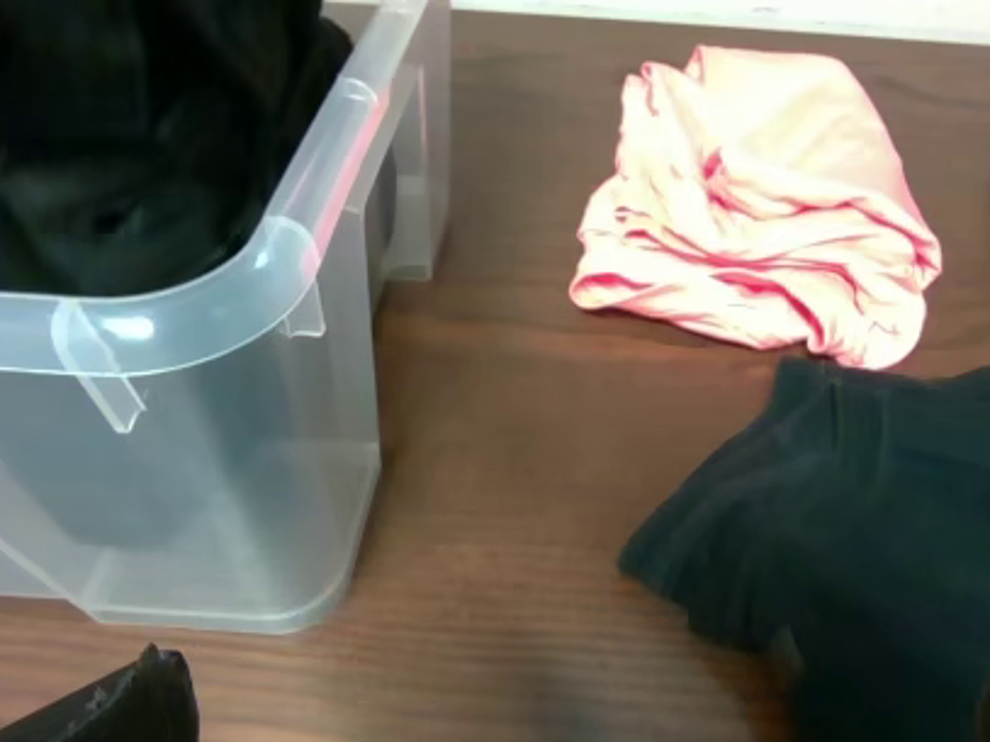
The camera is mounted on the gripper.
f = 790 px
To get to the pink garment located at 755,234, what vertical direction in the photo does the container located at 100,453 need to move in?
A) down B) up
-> B) up
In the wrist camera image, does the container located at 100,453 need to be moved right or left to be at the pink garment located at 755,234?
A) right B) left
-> A) right
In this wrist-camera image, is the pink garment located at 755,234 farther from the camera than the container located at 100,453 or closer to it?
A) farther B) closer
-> A) farther
